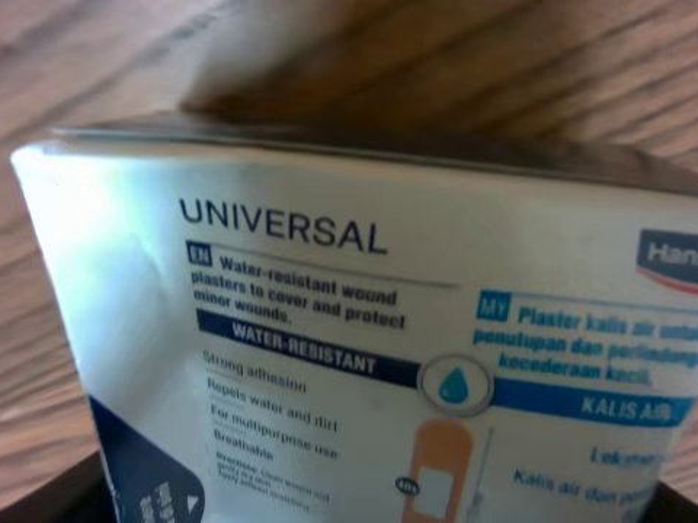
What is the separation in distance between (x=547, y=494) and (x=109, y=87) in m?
0.091

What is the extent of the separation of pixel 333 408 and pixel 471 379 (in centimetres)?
1.7

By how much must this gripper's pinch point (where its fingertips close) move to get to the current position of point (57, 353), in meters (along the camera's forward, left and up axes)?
(0.012, 0.067, 0.013)

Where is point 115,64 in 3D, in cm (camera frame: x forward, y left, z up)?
(7.9, 4.0, 3.3)

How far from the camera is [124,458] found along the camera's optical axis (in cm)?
6.5

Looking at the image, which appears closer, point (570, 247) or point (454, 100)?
point (570, 247)

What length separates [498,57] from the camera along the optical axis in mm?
79

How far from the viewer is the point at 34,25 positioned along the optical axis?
77 millimetres

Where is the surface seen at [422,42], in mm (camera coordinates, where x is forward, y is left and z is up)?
(78, -12, 36)

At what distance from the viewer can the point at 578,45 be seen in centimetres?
7.8

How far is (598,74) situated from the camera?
0.261 ft

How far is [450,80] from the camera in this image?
0.263 feet

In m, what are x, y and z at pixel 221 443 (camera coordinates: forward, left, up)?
(0.064, 0.017, -0.025)

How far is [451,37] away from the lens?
7.7 centimetres

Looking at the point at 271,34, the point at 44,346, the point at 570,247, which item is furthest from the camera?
the point at 44,346

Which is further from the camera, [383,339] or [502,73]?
[502,73]

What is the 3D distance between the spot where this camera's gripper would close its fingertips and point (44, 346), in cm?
7.2

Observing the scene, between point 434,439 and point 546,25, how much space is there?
6.7cm

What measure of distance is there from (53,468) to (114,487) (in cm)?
7.9

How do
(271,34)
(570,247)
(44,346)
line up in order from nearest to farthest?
(570,247), (271,34), (44,346)

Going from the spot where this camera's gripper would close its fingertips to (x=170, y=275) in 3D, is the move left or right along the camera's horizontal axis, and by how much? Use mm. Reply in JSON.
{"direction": "left", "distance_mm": 21}

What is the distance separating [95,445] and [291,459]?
3.38 inches

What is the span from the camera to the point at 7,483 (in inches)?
4.99

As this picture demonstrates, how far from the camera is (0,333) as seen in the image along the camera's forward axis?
0.344ft

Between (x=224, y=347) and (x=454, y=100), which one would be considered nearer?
(x=224, y=347)

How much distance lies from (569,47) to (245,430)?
0.257 ft
